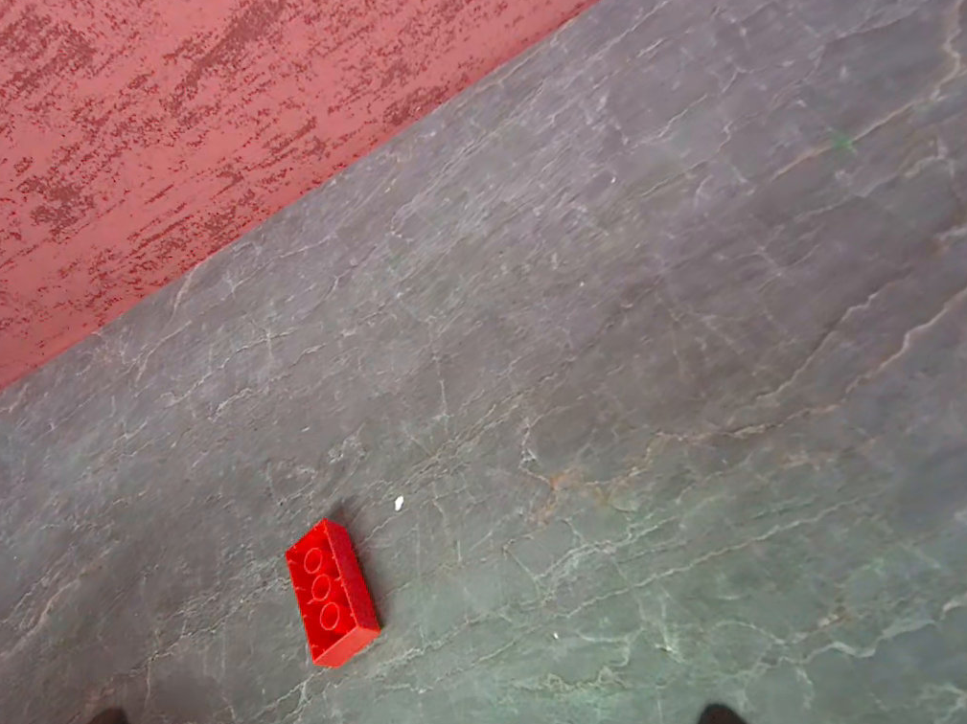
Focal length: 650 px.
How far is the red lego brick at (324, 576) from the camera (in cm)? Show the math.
True span: about 6.9 cm
Endpoints: (309, 531), (351, 656)
Span in the image = sqrt((351 - 309)^2 + (656 - 531)^2) = 132 px
Distance from the camera = focal length * true span / span in the image = 650 * 6.9 / 132 = 34.0 cm
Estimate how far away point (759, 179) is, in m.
0.31
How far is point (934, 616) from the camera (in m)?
0.21
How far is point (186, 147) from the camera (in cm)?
51.0
